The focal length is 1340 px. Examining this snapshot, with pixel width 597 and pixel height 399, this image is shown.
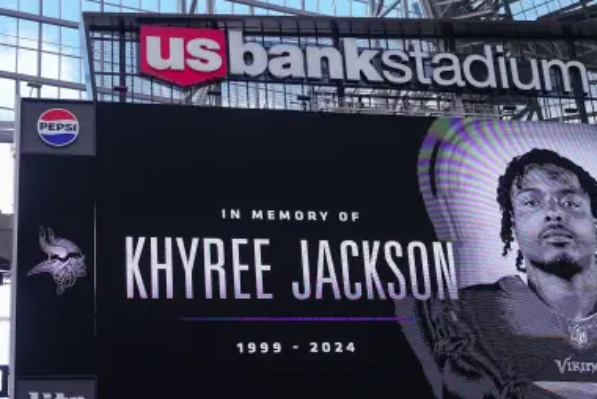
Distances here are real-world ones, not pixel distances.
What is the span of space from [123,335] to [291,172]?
7377 mm

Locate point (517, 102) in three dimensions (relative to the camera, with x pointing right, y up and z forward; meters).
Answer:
(7.35, 3.24, 44.60)

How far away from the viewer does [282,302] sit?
37479 mm

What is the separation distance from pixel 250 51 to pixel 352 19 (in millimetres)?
3813

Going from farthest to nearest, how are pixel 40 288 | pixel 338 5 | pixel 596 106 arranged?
pixel 338 5 → pixel 596 106 → pixel 40 288

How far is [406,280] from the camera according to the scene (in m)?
38.6

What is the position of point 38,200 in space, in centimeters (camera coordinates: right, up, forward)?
(-718, -3, 3735)

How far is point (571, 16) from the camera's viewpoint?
6515 centimetres

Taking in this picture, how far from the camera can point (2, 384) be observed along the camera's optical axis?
140 feet

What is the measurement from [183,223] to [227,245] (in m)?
1.39

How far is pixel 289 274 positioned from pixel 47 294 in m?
6.76

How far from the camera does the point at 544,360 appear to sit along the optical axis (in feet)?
125

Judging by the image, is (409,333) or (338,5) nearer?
(409,333)

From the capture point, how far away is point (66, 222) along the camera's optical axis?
37.2 metres

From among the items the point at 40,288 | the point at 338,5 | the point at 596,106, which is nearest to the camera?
the point at 40,288

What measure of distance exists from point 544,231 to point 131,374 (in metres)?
13.2

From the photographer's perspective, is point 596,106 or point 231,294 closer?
point 231,294

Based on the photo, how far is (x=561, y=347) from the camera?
38.3m

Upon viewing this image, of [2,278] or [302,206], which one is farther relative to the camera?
[2,278]

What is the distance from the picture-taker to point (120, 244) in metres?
37.1

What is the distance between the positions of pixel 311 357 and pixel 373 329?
2.05m

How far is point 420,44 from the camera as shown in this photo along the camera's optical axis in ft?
148

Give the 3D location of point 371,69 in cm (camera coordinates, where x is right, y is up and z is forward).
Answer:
(238, 421, 4349)
